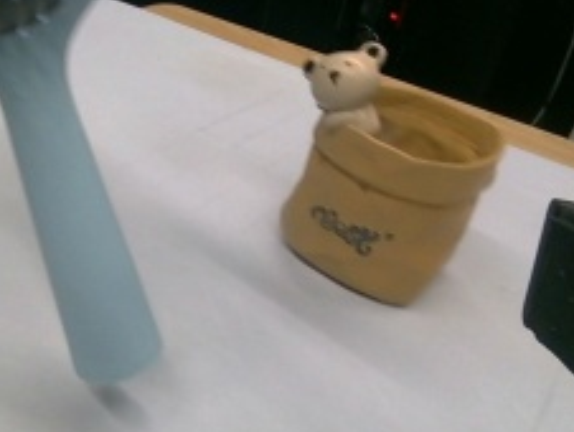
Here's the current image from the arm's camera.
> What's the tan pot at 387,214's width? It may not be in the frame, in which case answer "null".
roughly 0.072 m
